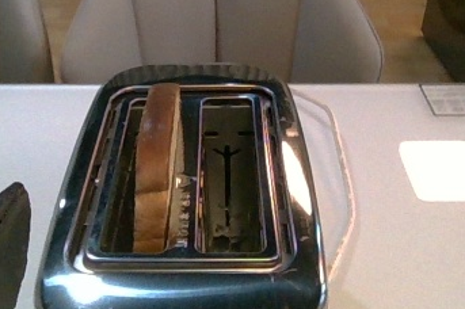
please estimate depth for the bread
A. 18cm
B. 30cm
B. 30cm
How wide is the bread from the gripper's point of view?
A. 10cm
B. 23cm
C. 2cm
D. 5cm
C. 2cm
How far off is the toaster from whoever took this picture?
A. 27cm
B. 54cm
A. 27cm
